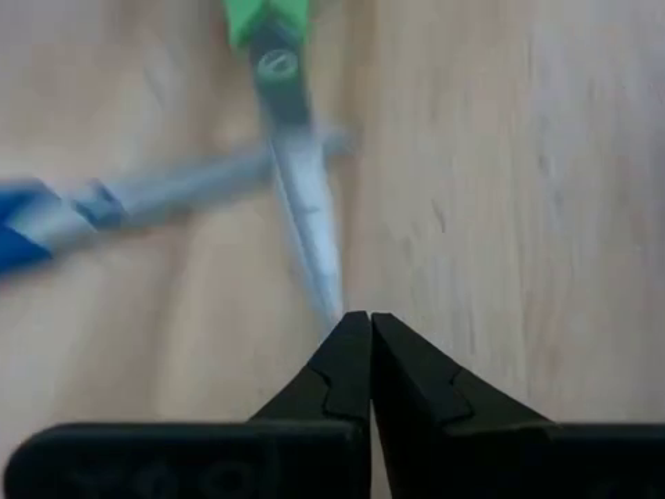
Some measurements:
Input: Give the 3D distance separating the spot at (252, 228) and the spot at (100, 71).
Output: 9.4 cm
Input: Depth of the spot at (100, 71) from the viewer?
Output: 16.6 cm
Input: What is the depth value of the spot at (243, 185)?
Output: 13.7 cm
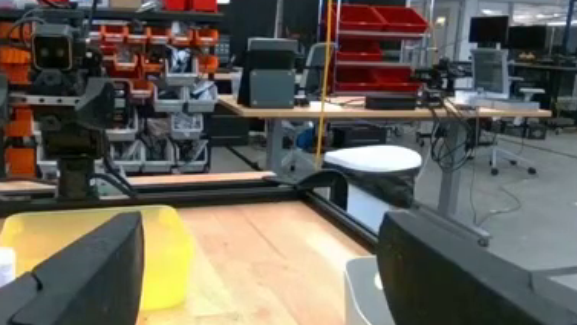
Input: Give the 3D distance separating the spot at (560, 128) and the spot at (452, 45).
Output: 154.6 cm
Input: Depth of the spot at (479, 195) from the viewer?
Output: 387.6 cm
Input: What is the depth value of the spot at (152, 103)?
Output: 229.6 cm
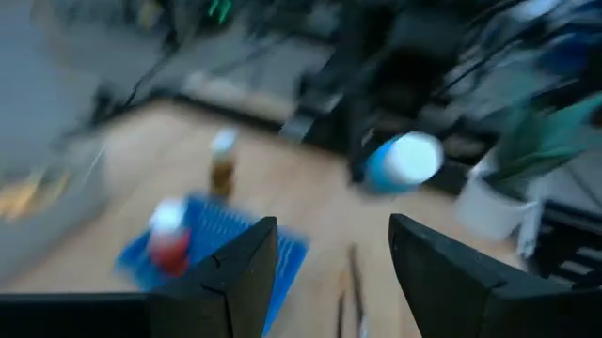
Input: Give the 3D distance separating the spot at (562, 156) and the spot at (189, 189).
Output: 51.0 cm
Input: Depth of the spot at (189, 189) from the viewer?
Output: 45.2 cm
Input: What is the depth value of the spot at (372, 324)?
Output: 33.2 cm
